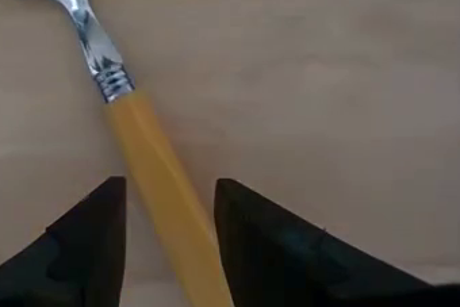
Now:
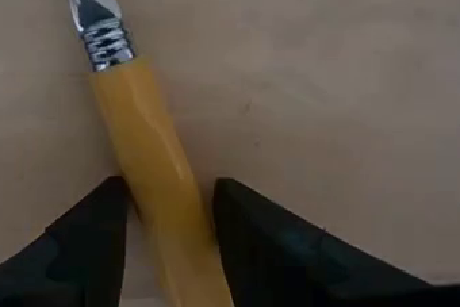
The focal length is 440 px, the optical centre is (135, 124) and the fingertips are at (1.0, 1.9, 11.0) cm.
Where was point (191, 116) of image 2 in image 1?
[186, 138]
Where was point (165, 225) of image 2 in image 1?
[168, 225]
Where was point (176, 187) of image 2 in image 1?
[177, 192]
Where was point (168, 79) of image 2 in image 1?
[167, 112]
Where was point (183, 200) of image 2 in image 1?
[183, 203]
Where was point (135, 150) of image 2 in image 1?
[141, 164]
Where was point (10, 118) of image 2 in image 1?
[47, 142]
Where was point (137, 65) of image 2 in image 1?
[137, 96]
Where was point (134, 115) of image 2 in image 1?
[139, 137]
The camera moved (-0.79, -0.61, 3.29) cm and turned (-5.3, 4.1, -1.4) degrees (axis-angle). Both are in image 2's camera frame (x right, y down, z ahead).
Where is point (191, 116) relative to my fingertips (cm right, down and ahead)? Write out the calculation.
Same point in image 1: (186, 138)
Lens distortion: small
With the camera's turn undone = (186, 138) rotated by (5.3, -4.1, 1.4) degrees = (154, 98)
Disparity in x = 154 - 191 = -37 px
Pixels from centre = 154 - 135 = 19 px
Depth = (focal length * move right - pixels from centre * move ahead) / disparity = (440 * (-0.79) - 19 * 3.29) / (-37) = (-347.6 - 62.51) / (-37) = -410.11 / (-37) = 11.1 cm
Right of the camera = (x - centre x) * depth / focal length = (191 - 135) * 11.1 / 440 = 1.4 cm
Down from the camera = (y - centre y) * depth / focal length = (116 - 124) * 11.1 / 440 = -0.2 cm
Offset = (right, down, depth) - fingertips = (1.4, -0.2, 11.1) - (1.0, 1.9, 11.0) = (0.4, -2.1, 0.1) cm
Is that point where the fingertips would close? no
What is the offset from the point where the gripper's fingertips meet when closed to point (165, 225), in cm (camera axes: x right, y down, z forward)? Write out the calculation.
Same point in image 1: (168, 225)
Lens distortion: small
With the camera's turn undone = (168, 225) rotated by (5.3, -4.1, 1.4) degrees = (134, 183)
Disparity in y = 183 - 225 = -42 px
Pixels from centre = 183 - 124 = 59 px
Depth = (focal length * move down - pixels from centre * move ahead) / disparity = (440 * (-0.61) - 59 * 3.29) / (-42) = (-268.4 - 194.11) / (-42) = -462.51 / (-42) = 11.0 cm
Right of the camera = (x - centre x) * depth / focal length = (165 - 135) * 11.0 / 440 = 0.8 cm
Down from the camera = (y - centre y) * depth / focal length = (225 - 124) * 11.0 / 440 = 2.5 cm
Offset = (right, down, depth) - fingertips = (0.8, 2.5, 11.0) - (1.0, 1.9, 11.0) = (-0.2, 0.6, 0.0) cm
Is that point where the fingertips would close? yes
